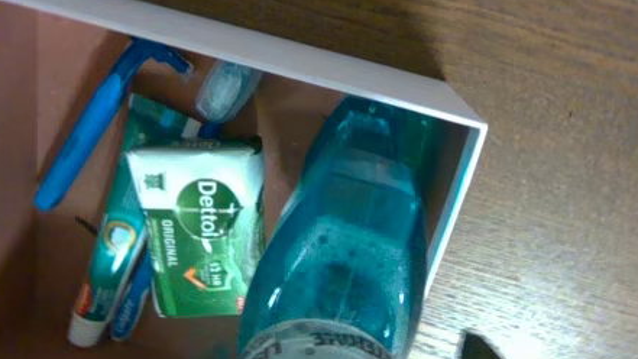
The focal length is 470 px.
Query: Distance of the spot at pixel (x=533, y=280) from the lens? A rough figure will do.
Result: roughly 9 inches
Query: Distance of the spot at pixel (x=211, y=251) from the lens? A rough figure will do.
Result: roughly 8 inches
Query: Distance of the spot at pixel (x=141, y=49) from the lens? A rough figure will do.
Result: roughly 8 inches
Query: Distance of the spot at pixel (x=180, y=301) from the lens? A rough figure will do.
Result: roughly 9 inches
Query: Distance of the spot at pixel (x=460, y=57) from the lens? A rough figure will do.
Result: roughly 8 inches
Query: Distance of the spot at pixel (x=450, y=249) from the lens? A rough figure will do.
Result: roughly 9 inches
